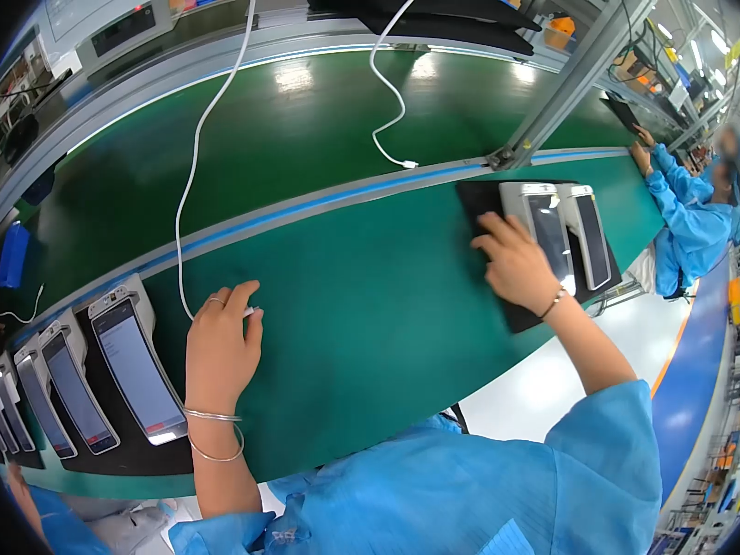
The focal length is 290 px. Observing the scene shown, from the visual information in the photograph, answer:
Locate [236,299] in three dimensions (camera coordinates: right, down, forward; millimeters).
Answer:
(-127, 21, 250)

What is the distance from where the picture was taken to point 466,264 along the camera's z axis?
37.4 centimetres

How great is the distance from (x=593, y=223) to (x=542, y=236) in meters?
0.161

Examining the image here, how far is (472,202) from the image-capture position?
409mm

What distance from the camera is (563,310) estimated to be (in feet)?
0.901

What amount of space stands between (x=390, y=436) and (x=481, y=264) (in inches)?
10.24

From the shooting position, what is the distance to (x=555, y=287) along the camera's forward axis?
28.8cm

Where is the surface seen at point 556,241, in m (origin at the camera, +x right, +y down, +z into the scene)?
(0.284, -0.054, 0.366)

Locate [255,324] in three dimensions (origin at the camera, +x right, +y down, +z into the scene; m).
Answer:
(-0.119, 0.049, 0.278)

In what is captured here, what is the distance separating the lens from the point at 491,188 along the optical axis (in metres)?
0.417

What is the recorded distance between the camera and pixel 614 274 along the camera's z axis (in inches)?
16.21

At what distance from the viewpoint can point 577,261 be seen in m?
0.391

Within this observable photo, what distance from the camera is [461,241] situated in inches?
15.04

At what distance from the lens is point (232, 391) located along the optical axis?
0.220 meters
